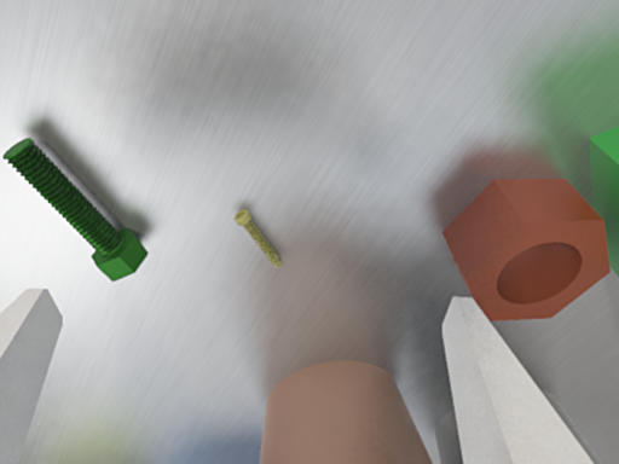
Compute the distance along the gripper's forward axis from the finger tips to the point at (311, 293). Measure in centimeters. 3.1
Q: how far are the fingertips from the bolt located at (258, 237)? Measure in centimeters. 3.0
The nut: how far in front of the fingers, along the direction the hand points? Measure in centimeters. 2.1
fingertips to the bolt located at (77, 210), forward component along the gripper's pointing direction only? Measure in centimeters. 2.1
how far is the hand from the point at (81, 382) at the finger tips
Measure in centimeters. 10.1
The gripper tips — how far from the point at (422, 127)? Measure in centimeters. 6.4
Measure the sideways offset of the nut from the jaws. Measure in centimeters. right by 6.8
